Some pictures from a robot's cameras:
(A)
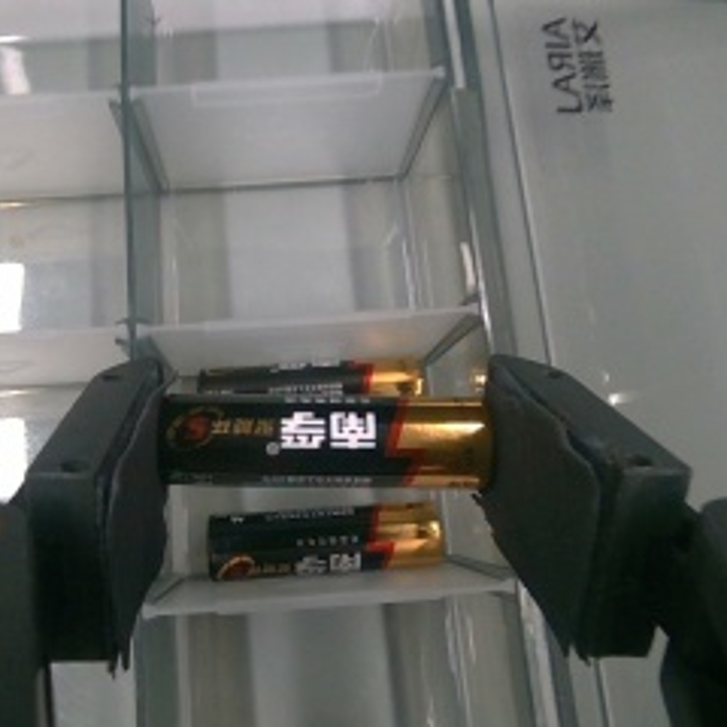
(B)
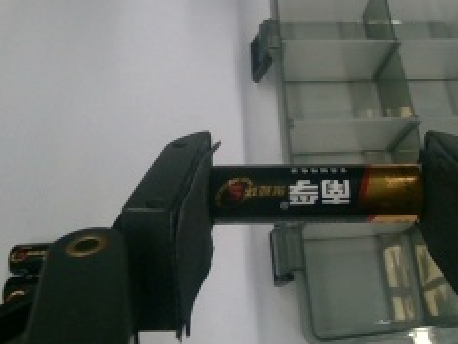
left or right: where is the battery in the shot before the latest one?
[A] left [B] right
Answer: [A] left
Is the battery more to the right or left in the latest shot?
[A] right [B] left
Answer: [A] right
